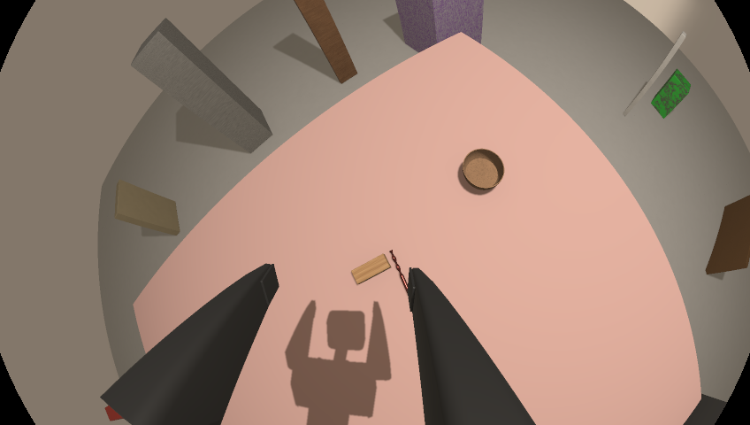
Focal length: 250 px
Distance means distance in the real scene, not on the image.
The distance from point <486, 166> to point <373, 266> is 219 mm.
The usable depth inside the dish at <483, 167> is 20 mm.
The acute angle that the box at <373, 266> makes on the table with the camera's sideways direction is 27 deg.
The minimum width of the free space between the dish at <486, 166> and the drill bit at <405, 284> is 141 mm.
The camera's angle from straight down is 20 deg.
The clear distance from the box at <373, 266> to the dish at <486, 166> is 154 mm.
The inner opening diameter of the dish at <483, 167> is 58 mm.
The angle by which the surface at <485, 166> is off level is 0 deg.
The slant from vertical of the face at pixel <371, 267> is 90 deg.
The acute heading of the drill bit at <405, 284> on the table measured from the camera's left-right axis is 67 deg.
